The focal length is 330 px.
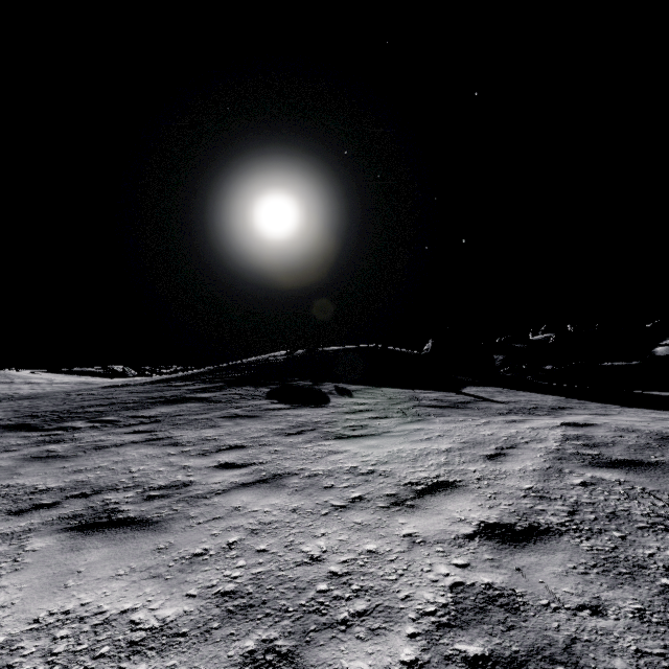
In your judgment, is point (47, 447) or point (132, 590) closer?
point (132, 590)

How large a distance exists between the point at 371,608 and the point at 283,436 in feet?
17.3

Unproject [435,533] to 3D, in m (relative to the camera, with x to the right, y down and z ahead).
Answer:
(0.82, 1.61, 2.70)

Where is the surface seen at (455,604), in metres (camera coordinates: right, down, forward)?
(0.70, 1.56, 1.94)

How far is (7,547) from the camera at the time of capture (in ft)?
10.6

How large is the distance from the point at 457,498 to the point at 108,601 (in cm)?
295

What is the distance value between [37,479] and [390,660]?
6.03 metres

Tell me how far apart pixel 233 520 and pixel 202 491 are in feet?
3.84

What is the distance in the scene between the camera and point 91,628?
2.03 meters

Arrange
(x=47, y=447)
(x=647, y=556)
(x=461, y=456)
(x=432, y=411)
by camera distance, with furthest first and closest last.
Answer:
(x=432, y=411)
(x=47, y=447)
(x=461, y=456)
(x=647, y=556)

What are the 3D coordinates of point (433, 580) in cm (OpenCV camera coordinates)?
(63, 158, 215)

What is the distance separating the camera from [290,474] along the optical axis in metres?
4.64

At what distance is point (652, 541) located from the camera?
244 centimetres

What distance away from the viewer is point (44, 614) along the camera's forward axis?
86.7 inches

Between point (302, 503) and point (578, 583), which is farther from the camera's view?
point (302, 503)

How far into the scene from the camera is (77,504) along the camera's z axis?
4.18 metres

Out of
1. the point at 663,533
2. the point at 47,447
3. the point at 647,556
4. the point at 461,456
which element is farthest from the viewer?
the point at 47,447

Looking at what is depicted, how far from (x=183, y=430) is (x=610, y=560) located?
808 centimetres

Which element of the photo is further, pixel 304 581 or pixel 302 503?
pixel 302 503

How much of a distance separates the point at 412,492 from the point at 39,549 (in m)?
3.64

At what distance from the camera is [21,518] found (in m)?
3.84

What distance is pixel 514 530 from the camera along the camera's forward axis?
265cm

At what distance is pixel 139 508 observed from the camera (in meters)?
3.94
